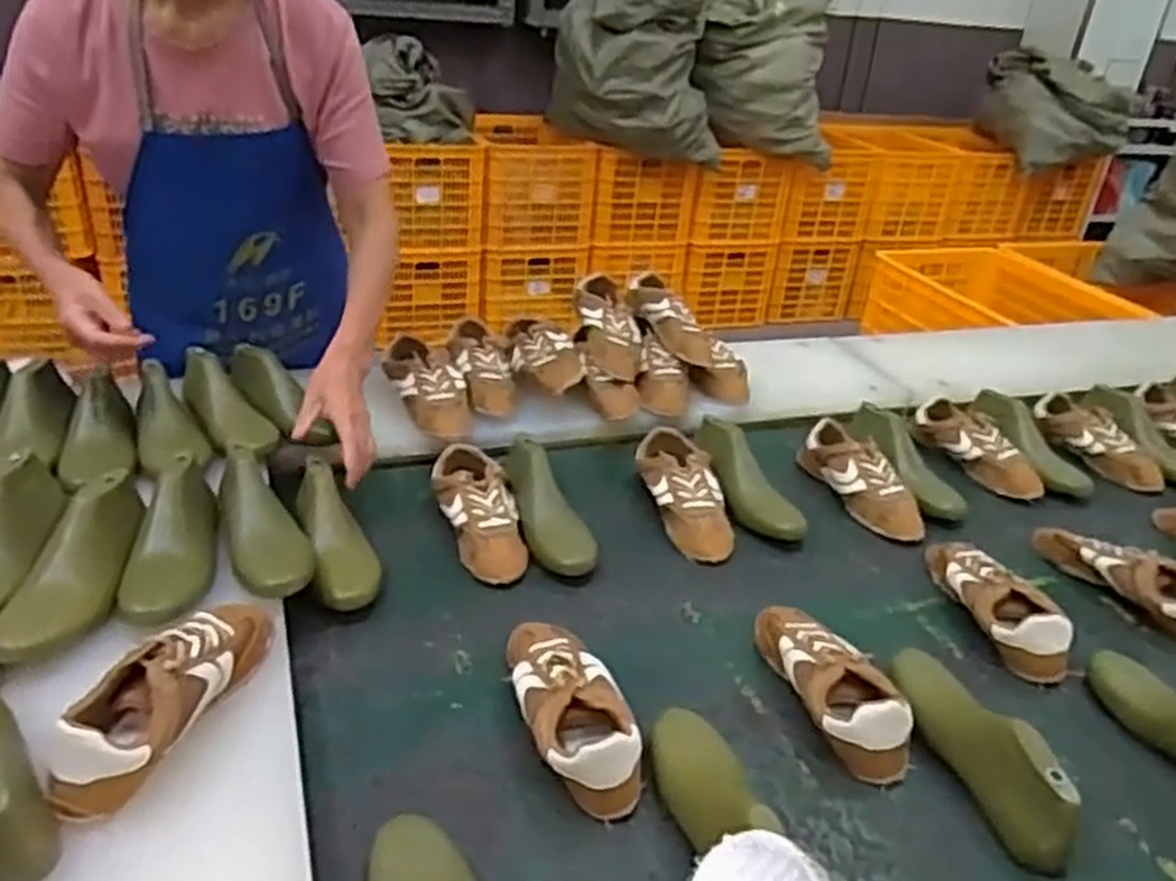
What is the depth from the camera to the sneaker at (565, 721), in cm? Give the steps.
Edge pixels: (525, 622), (623, 818)
Physical span across the view ≈ 20.5 cm
Apparent span = √((623 - 525)² + (818 - 622)²) = 219 px
Focal length ≈ 900 px
Depth = focal length · physical span / apparent span = 900 · 20.5 / 219 = 84.2 cm
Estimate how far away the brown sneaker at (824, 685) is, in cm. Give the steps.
Edge pixels: (768, 606), (901, 780)
Physical span across the view ≈ 21.7 cm
Apparent span = √((901 - 768)² + (780 - 606)²) = 219 px
Depth = focal length · physical span / apparent span = 900 · 21.7 / 219 = 89.2 cm
